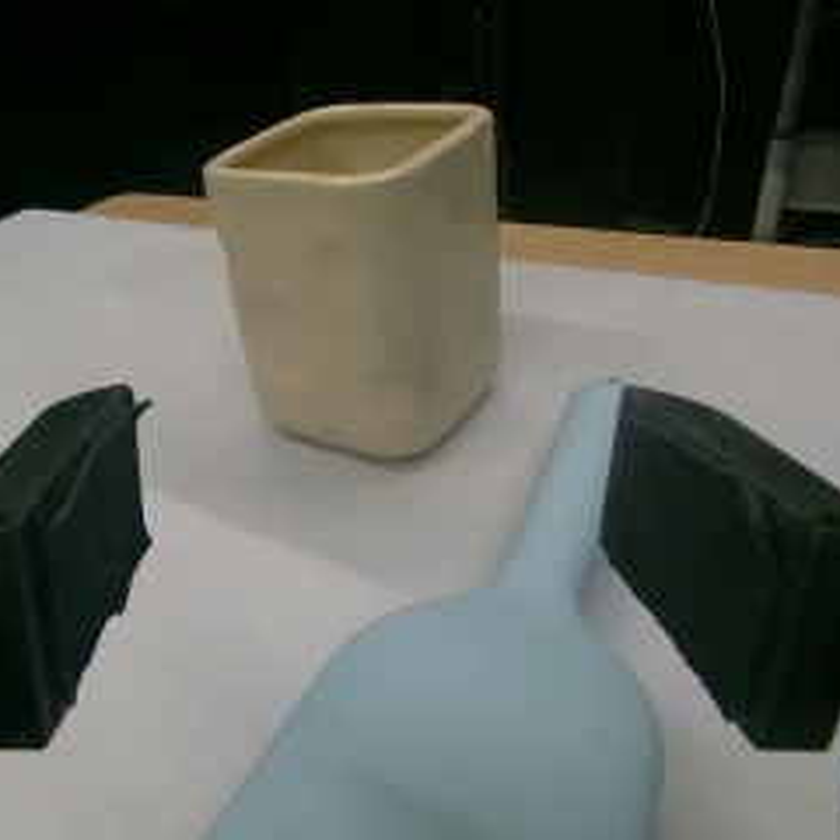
(1) 20 cm wide hole, the cup pass or not
Solution: yes
(2) What is the distance between the camera and the cup? Report lengths in centimeters. Reply in plain English.
Solution: It's roughly 21.6 cm from the lens.
